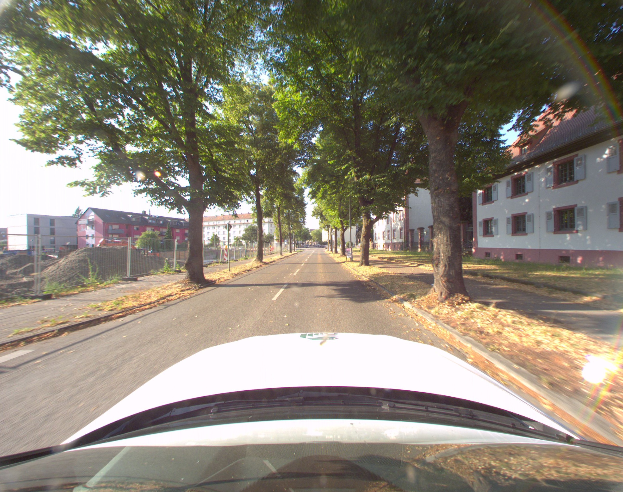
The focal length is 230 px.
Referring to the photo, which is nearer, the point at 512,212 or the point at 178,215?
the point at 178,215

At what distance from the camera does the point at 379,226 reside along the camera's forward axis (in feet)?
190

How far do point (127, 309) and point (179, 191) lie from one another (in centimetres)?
482

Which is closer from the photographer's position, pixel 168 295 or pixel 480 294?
pixel 480 294

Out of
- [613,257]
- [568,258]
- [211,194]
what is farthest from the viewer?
[568,258]

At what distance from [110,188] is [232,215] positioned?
40.0 ft

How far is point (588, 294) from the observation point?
18.0ft

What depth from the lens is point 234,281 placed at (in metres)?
11.4

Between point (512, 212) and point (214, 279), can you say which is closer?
point (214, 279)

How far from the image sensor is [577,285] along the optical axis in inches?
241

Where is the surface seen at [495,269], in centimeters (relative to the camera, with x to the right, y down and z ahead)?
(835, 115, 1081)

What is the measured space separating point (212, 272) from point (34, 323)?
34.3 ft

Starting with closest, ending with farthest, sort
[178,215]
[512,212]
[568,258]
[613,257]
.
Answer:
[178,215], [613,257], [568,258], [512,212]

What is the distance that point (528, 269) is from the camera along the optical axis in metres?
10.4

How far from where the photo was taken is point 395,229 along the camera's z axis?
46.1 metres

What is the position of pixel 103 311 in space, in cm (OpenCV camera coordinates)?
(-534, 165, 585)

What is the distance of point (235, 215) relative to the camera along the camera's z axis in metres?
22.6

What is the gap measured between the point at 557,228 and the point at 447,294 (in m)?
16.2

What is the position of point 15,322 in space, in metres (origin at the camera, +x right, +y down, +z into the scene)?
(-6.47, 1.66, 5.03)

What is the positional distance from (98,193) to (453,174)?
1496 cm

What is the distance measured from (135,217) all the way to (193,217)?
85.1 metres

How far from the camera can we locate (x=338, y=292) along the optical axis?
7788mm

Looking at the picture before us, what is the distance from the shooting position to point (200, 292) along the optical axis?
8.66m
